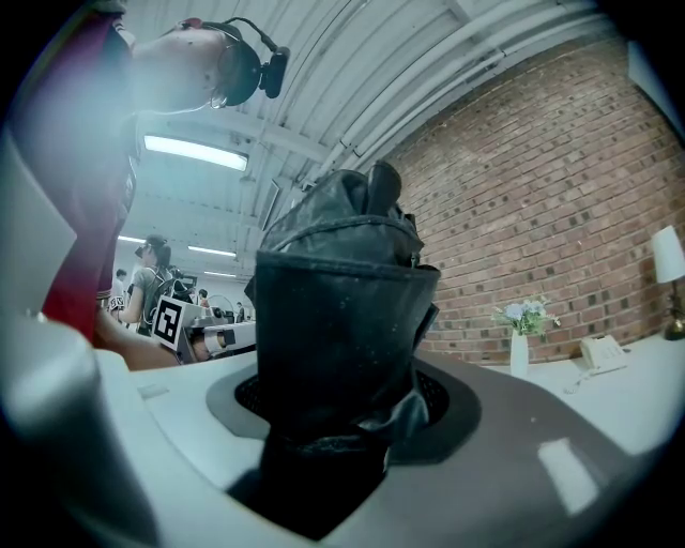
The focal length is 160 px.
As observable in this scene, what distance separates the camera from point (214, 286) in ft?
14.587

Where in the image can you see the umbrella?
(344, 288)

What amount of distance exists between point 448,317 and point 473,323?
14.2 centimetres

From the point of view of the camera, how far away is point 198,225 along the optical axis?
276.4 centimetres

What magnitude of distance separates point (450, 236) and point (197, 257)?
19.046ft

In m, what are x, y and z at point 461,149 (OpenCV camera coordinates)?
(0.791, -0.801, 0.774)

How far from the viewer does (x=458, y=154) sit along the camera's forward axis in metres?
0.796

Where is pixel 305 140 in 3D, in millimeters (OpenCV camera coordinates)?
(-394, -1403, 1455)

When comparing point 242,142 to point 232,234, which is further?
point 232,234

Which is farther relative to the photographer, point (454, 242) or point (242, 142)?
point (242, 142)

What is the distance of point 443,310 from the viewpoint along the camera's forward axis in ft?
2.748

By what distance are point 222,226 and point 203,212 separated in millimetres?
662

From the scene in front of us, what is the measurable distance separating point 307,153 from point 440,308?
73.60 inches

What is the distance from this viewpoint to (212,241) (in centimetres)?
350.2

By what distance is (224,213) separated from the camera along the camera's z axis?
98.60 inches

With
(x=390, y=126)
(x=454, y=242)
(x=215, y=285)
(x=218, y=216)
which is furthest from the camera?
(x=215, y=285)

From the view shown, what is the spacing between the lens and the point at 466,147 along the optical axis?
0.748 metres

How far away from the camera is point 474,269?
2.372ft
